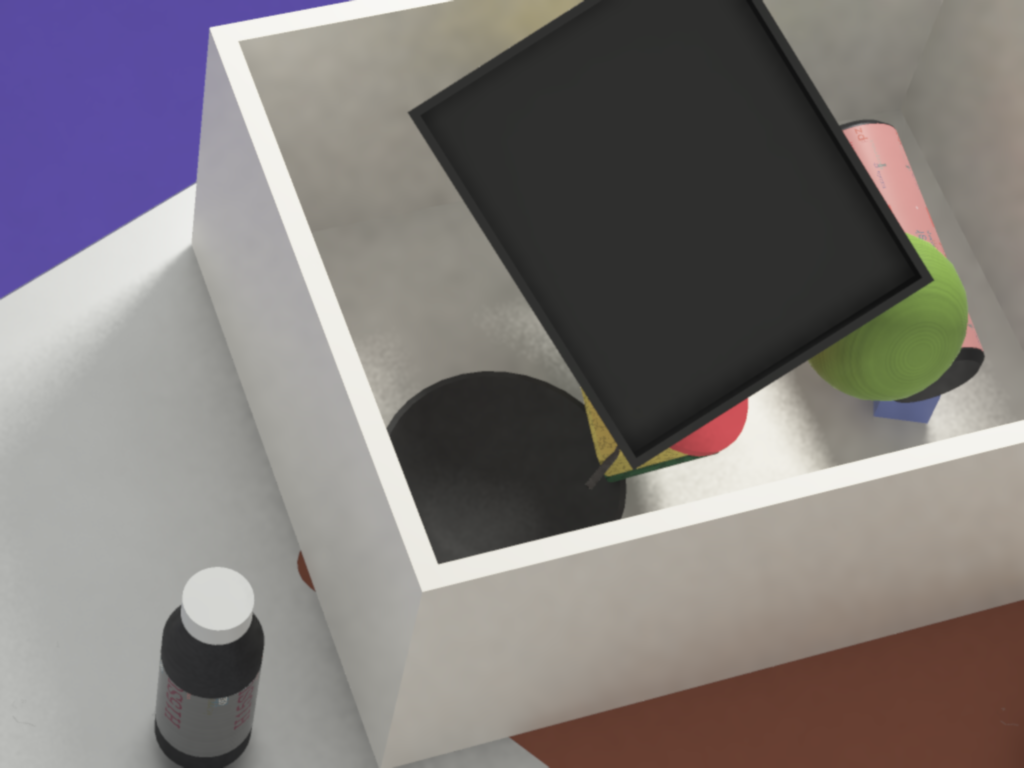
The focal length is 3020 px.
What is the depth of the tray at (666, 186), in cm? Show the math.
Physical size: about 18.4 cm
Edge pixels: (559, 16), (785, 374)
Apparent size = sqrt((785 - 559)^2 + (374 - 16)^2) = 423 px
Depth = focal length * physical size / apparent size = 3020 * 18.4 / 423 = 131.4 cm
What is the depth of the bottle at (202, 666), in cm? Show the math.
Physical size: about 4.3 cm
Edge pixels: (160, 662), (259, 673)
Apparent size = sqrt((259 - 160)^2 + (673 - 662)^2) = 100 px
Depth = focal length * physical size / apparent size = 3020 * 4.3 / 100 = 129.9 cm
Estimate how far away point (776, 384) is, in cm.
150.6
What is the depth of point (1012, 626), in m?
1.453
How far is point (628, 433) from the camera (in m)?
1.338
